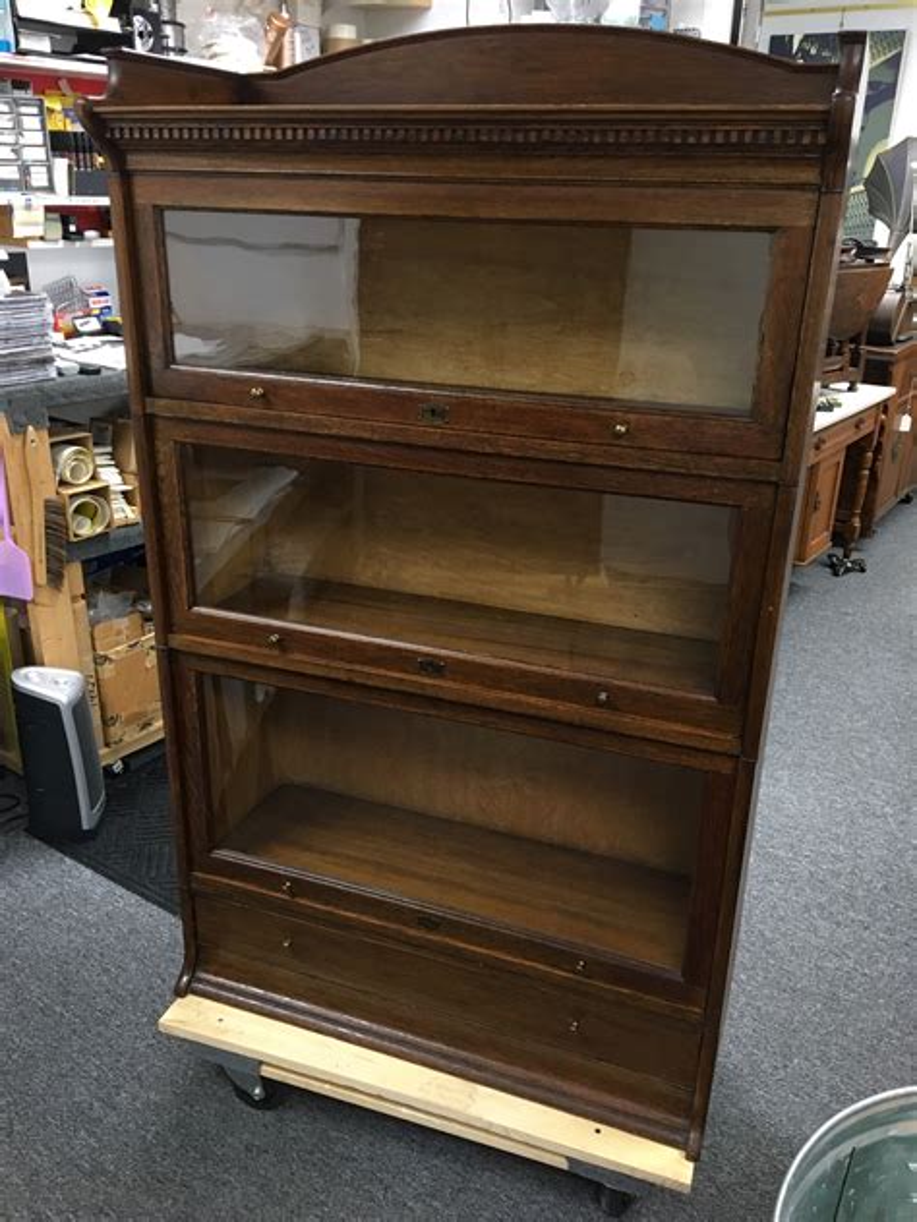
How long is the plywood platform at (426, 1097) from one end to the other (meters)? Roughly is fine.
~0.89m

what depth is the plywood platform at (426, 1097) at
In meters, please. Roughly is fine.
~2.60m

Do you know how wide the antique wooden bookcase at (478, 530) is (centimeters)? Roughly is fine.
~96cm

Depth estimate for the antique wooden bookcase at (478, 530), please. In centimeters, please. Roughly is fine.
~258cm

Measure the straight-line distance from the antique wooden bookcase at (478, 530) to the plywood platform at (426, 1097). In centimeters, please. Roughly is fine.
~92cm

